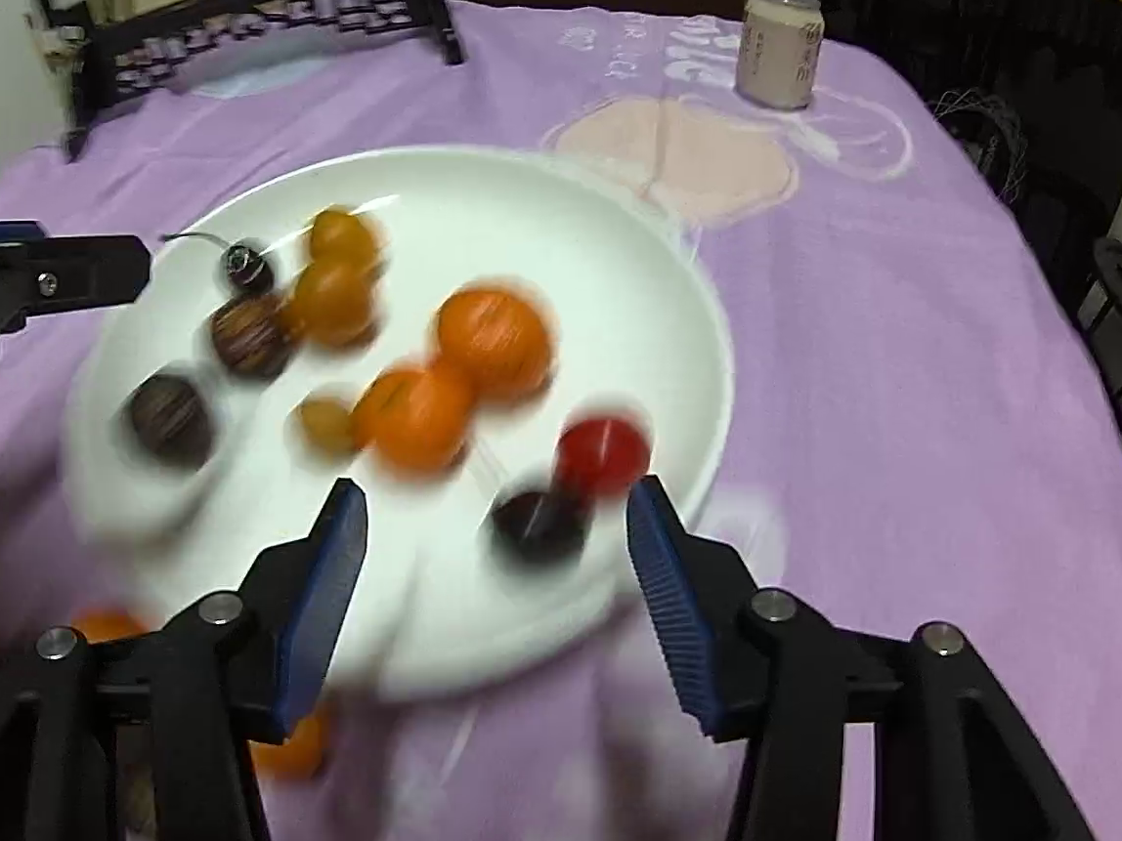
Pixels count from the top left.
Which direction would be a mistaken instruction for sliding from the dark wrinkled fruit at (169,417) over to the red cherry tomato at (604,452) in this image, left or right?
left

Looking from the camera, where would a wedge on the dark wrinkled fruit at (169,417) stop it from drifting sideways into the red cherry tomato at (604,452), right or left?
right

